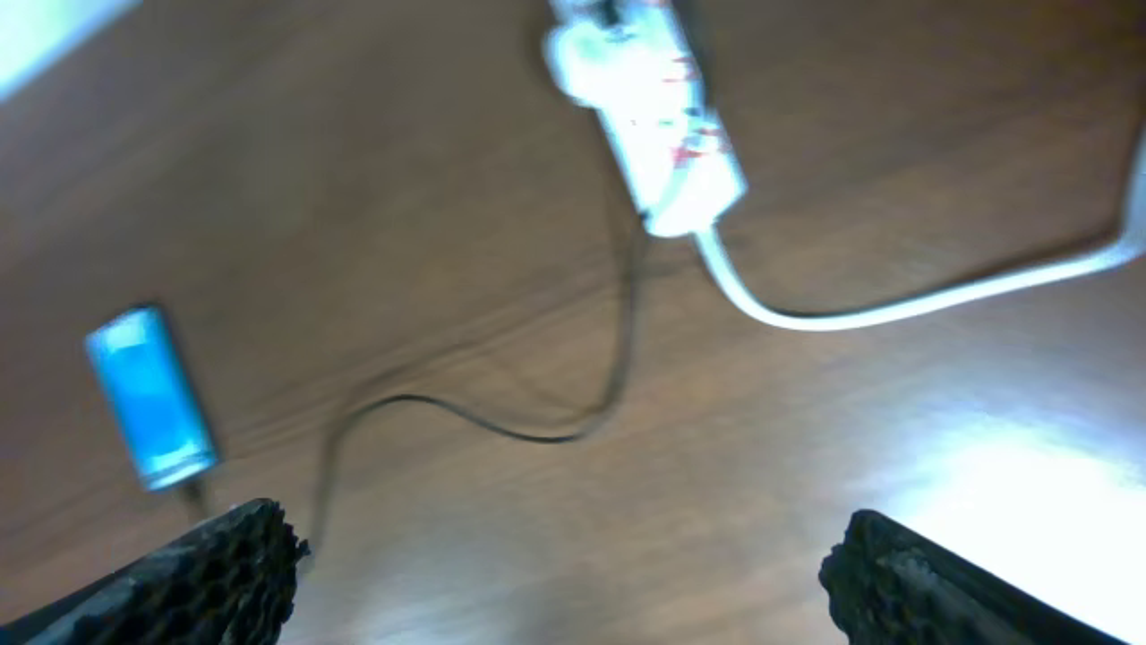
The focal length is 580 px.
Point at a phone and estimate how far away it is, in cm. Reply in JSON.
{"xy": [133, 355], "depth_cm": 52.2}
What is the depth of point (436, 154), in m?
0.46
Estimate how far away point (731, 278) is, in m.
0.41
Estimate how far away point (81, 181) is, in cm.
53.8
